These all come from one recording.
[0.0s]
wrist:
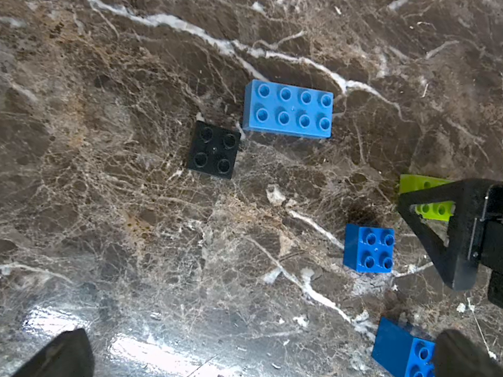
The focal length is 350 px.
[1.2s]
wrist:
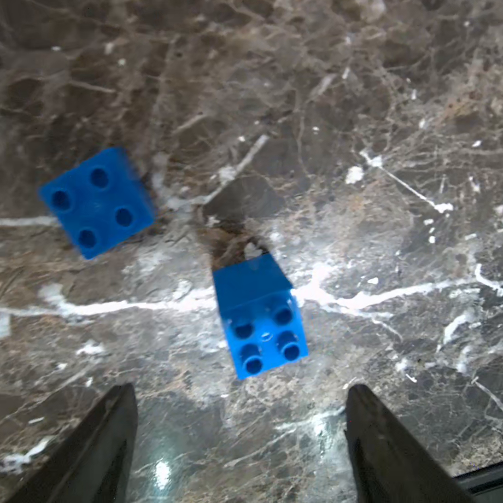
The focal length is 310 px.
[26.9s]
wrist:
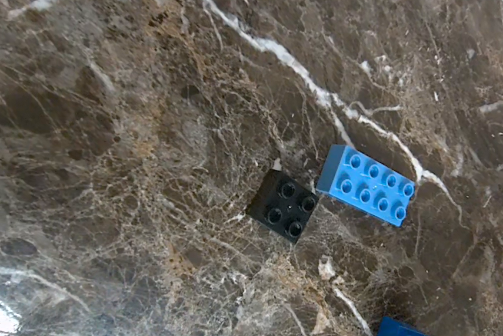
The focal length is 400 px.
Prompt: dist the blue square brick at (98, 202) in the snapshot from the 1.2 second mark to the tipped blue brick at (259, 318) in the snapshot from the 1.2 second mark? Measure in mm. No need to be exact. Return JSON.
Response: {"value_mm": 76}

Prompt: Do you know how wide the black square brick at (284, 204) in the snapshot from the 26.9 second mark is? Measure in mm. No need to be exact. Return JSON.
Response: {"value_mm": 36}

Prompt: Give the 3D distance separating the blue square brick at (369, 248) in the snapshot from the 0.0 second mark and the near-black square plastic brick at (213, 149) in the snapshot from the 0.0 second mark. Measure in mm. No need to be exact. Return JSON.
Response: {"value_mm": 138}

